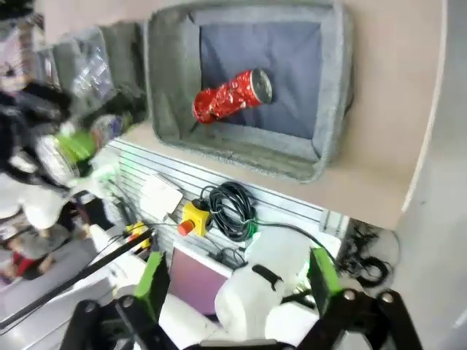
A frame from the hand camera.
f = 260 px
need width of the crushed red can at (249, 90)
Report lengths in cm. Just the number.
4
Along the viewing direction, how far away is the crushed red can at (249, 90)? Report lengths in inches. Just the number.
13
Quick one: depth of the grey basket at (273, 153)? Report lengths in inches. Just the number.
15
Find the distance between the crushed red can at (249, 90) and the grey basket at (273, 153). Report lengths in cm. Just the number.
10
